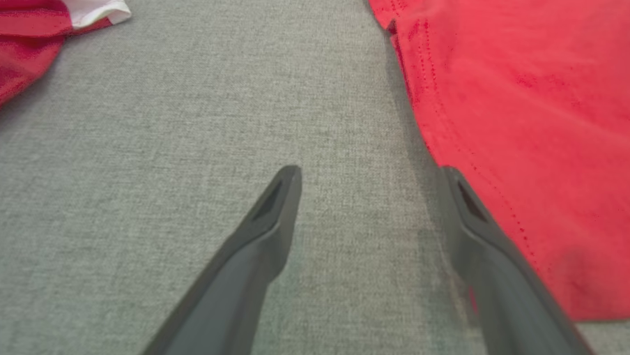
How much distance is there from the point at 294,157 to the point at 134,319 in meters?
0.073

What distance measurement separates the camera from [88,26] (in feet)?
0.631

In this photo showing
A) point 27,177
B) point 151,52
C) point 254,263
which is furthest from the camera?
point 151,52

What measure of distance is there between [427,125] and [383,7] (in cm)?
9.4

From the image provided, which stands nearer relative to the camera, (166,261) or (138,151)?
(166,261)

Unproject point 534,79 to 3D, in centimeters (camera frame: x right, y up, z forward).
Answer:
(10.7, 4.8, 15.3)

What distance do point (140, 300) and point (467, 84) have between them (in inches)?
6.07

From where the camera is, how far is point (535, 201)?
11.9 centimetres

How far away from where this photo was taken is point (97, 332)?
4.32 inches

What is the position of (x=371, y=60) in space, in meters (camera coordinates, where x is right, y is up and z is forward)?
(0.029, 0.059, 0.168)

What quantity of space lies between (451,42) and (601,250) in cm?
11.7

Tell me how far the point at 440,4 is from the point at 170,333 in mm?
187

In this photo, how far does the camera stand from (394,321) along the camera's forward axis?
104 mm

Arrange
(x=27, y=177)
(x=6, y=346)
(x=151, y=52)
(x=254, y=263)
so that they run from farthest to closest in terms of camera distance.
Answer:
1. (x=151, y=52)
2. (x=27, y=177)
3. (x=6, y=346)
4. (x=254, y=263)

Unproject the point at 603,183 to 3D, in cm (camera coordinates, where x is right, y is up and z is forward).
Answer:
(11.3, -0.3, 12.1)

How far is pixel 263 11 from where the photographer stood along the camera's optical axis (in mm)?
200

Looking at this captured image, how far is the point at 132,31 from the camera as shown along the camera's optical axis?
7.59 inches

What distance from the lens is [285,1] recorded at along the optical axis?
206 mm

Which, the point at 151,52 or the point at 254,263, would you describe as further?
the point at 151,52

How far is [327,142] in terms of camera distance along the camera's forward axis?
14.0 centimetres

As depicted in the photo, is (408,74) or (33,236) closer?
(33,236)

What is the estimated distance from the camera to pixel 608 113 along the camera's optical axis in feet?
0.462

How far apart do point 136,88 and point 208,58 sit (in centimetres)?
3.5
